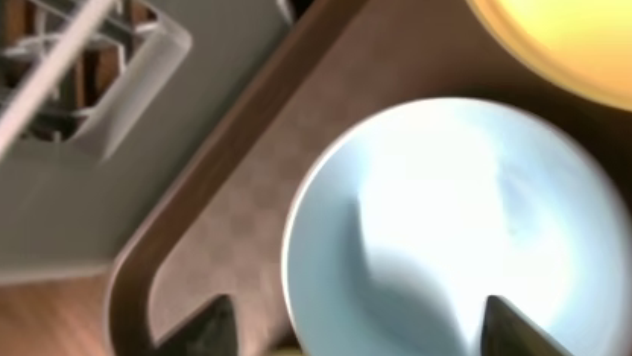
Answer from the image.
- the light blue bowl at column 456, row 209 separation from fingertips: 12.6 centimeters
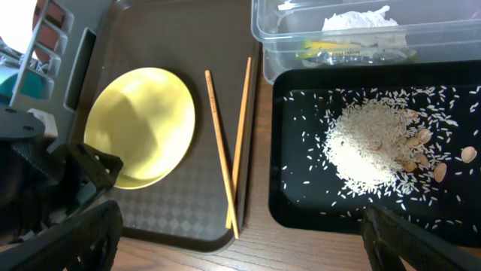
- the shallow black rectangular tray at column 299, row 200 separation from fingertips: 22.1 centimeters
